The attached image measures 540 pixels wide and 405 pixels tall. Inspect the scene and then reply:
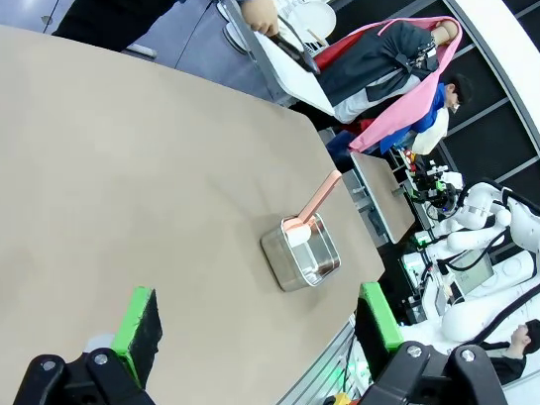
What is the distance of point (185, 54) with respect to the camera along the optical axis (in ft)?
8.133

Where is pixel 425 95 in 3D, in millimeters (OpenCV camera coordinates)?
(892, -602, 1862)

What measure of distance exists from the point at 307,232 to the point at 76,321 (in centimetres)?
46.5

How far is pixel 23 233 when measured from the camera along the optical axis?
28.4 cm

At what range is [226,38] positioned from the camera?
10.875 ft

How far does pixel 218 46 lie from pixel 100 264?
10.240 ft

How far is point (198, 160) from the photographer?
1.908 feet

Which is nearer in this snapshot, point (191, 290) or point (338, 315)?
point (191, 290)

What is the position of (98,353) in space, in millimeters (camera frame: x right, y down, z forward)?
(-52, 47, 96)

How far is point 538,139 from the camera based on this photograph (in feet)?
11.583

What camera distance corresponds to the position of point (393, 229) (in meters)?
2.082

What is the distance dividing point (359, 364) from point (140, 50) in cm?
210.1

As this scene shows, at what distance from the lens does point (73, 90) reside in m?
0.414

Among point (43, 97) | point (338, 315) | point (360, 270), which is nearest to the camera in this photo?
point (43, 97)

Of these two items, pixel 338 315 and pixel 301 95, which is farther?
pixel 301 95

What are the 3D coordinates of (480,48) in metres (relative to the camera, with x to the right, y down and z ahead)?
(2.747, -1.971, 3.809)

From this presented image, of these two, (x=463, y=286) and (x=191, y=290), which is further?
(x=463, y=286)

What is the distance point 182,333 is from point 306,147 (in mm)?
771

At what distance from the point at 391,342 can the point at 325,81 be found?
202.8 cm

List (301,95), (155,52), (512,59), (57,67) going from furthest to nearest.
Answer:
(512,59) → (155,52) → (301,95) → (57,67)

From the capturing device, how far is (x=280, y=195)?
769 millimetres

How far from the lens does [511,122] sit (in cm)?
381.9

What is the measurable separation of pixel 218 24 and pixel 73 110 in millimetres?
3392
